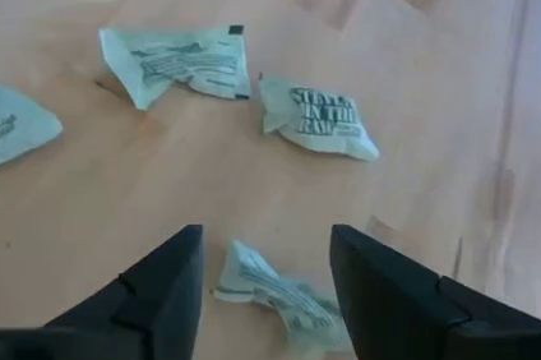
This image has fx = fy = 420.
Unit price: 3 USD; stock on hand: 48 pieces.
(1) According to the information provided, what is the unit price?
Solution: The unit price is 3 USD.
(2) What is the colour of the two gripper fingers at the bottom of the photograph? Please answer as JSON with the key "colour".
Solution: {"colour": "black"}
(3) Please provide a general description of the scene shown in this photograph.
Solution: Several small, crinkled wrapped items bearing printed text are scattered across a light brown surface. Two gripper fingers reach in from the bottom of the view, with one of the wrapped items lying between them.
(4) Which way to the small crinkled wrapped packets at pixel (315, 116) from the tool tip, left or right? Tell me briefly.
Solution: Right.
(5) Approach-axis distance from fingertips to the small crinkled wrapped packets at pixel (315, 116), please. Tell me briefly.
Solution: About 6.3 cm along the axis.
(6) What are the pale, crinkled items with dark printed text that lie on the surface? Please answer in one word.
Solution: Packets
